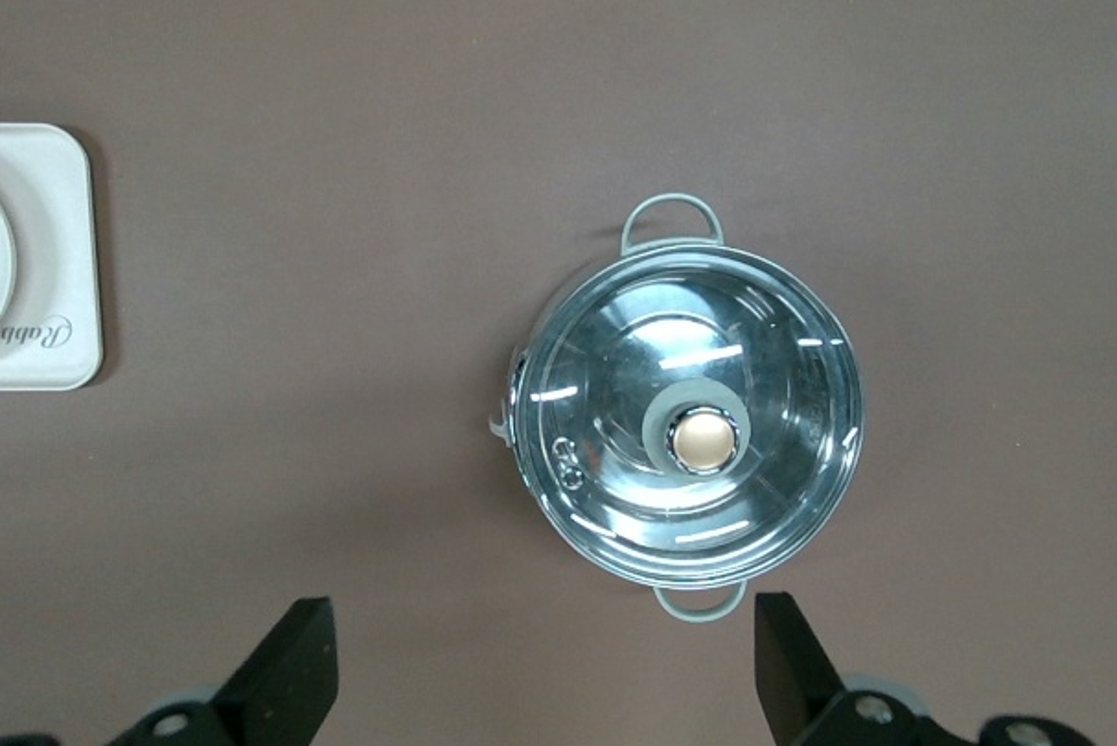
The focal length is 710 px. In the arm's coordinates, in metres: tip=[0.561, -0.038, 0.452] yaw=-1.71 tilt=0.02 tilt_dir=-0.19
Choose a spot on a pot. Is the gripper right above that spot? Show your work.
Pot: pixel (681, 426)
Spot straight below the gripper: (574, 378)
Offset right in the image ≈ 0.069 m
Offset up in the image ≈ -0.016 m
Image right, in the arm's axes = (cos(yaw), sin(yaw)) = (cos(-1.71), sin(-1.71)) = (-0.139, -0.990)
Image up, in the arm's axes = (-sin(yaw), cos(yaw)) = (0.990, -0.139)
Move = offset right × image right + offset up × image up = 0.069 × (-0.139, -0.990) + (-0.016) × (0.990, -0.139) = (-0.025, -0.066) m
Goal = tip + move = (0.561, -0.038) + (-0.025, -0.066) = (0.536, -0.104) m
Distance to move = √((-0.025)² + (-0.066)²) = 0.071 m
Lined up (within 0.02 m)? 0.071 ≥ 0.02, so no
